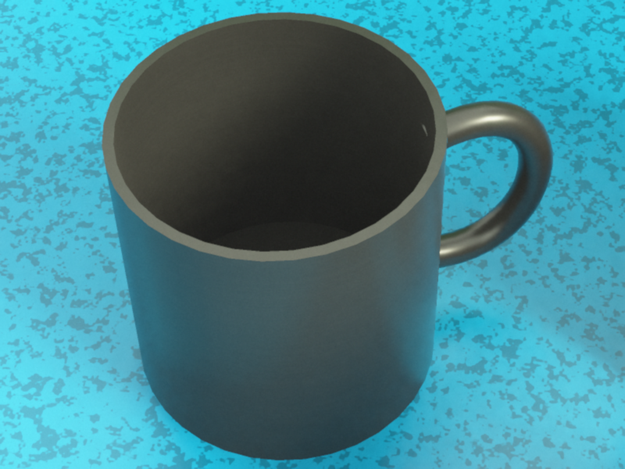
Comparing how far the surface at (219,303) and the surface at (44,447) are from the camera, the nearer is the surface at (219,303).
Looking through the camera, the surface at (442,244) is about 44.6 centimeters away.
Measured point to point, the surface at (154,389) and the mug located at (291,178) are 7.9 centimeters apart.
The camera is separated from the mug located at (291,178) by 46.7 centimeters.
